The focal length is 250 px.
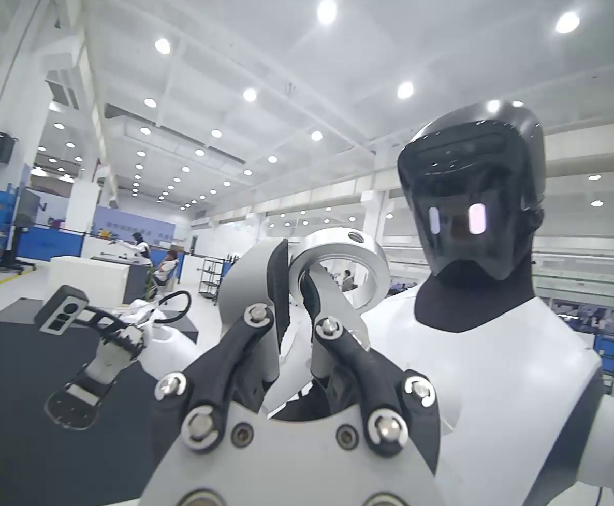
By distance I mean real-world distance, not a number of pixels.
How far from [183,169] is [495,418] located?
339.23 inches

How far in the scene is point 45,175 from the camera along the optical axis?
5980 mm

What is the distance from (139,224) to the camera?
6.684 meters

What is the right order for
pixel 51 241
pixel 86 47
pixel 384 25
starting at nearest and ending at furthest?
pixel 384 25
pixel 86 47
pixel 51 241

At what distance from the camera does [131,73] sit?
4.540m

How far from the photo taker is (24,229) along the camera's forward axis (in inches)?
186.76

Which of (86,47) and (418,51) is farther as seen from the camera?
(86,47)

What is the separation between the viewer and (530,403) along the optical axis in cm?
21.7

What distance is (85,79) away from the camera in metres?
4.236

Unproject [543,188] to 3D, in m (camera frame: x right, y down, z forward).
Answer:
(0.276, -0.076, 0.286)

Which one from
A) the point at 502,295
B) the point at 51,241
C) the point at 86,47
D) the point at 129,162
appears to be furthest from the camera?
the point at 129,162

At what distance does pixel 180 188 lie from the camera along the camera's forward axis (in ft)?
24.991

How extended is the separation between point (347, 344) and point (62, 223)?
8.209 metres

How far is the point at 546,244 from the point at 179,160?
984.9cm

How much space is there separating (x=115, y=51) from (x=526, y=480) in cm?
662.2

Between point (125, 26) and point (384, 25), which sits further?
point (125, 26)

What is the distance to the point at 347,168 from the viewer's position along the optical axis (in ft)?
21.441

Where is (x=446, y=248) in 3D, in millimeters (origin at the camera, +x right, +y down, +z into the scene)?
(188, -7, 340)

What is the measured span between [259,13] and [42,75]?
13.908 ft

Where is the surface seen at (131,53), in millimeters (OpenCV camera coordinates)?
(-3141, -3602, 4125)

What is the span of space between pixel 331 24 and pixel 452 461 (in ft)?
14.922

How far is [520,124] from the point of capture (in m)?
0.256

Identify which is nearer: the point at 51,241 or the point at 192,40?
the point at 192,40
